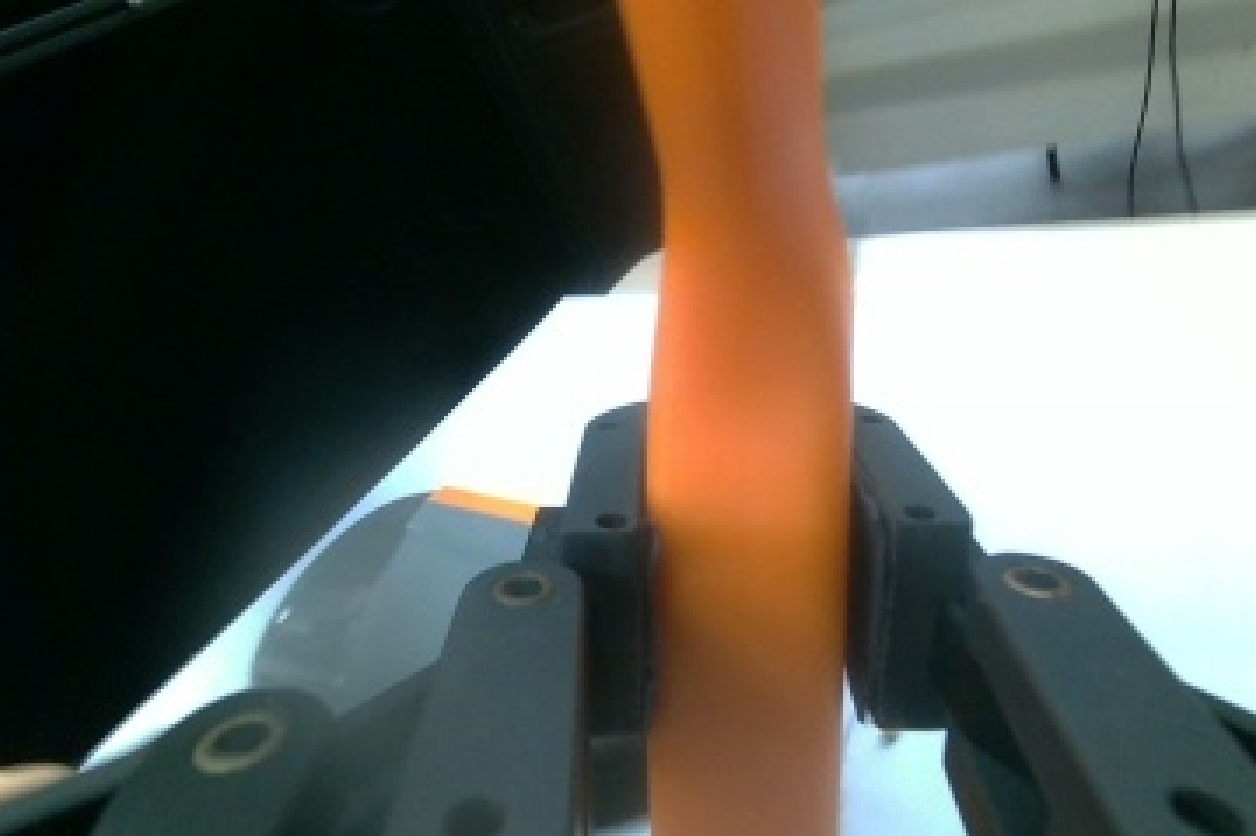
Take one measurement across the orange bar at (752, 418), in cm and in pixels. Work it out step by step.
True span: about 2.2 cm
Edge pixels: (648, 422), (848, 415)
Apparent span = sqrt((848 - 648)^2 + (422 - 415)^2) = 200 px
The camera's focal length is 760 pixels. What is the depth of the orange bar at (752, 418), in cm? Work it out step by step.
Depth = focal length * true span / apparent span = 760 * 2.2 / 200 = 8.4 cm
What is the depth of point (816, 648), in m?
0.08
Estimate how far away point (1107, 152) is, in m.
1.66
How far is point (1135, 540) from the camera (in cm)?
25.0
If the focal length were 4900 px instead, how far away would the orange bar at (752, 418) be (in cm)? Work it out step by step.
Depth = focal length * true span / apparent span = 4900 * 2.2 / 200 = 53.9 cm
